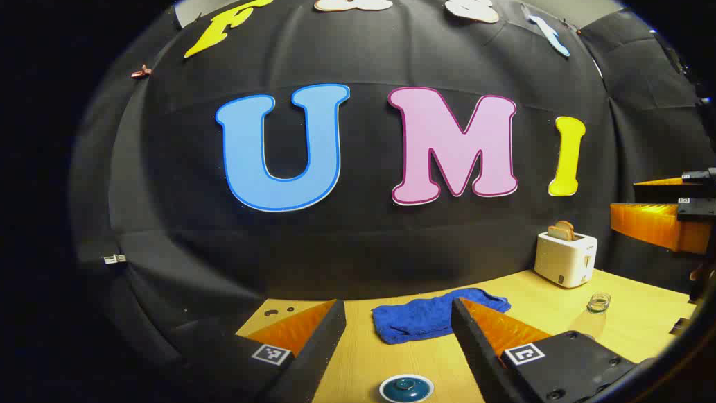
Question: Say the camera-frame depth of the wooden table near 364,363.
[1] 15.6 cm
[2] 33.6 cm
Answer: [2]

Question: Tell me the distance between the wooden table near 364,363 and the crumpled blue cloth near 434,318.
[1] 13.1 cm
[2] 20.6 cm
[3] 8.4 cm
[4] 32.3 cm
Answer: [2]

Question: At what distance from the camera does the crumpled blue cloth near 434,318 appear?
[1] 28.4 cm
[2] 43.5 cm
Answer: [2]

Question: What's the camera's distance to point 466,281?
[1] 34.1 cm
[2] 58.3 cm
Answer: [2]

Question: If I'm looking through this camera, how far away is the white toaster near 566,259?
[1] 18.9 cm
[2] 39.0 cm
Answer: [2]

